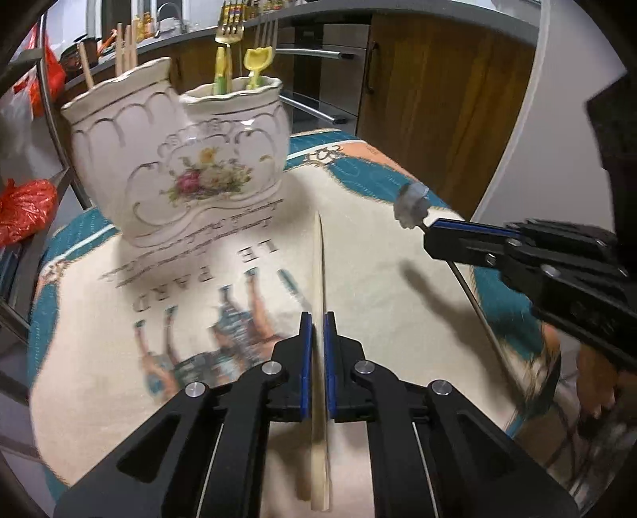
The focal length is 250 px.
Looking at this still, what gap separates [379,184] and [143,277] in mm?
223

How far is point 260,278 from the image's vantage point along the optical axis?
0.505ft

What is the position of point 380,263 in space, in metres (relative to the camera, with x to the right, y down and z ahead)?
(0.045, 0.002, 0.167)

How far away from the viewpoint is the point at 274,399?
68mm

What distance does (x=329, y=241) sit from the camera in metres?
0.178

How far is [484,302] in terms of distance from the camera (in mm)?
148

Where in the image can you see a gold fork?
(229,29)

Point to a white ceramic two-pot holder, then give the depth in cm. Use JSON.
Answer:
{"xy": [186, 159], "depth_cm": 13.7}

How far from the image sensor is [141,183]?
0.120m

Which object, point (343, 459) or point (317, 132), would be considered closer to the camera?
point (343, 459)

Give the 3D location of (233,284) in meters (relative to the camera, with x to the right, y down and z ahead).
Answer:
(-0.052, 0.015, 0.150)

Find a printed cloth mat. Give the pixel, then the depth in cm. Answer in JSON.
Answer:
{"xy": [378, 247], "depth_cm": 17.6}

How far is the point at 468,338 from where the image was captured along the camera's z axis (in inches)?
5.15

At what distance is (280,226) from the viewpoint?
185 mm

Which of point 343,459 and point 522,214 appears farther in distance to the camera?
point 522,214

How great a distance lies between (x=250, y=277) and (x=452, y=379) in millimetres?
141

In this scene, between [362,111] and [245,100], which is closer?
[245,100]

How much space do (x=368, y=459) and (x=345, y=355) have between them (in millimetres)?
61

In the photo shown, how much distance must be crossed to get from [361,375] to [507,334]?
135mm

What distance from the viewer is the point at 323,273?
15.9 centimetres

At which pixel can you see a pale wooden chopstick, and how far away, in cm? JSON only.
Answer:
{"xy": [319, 262], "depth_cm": 16.1}
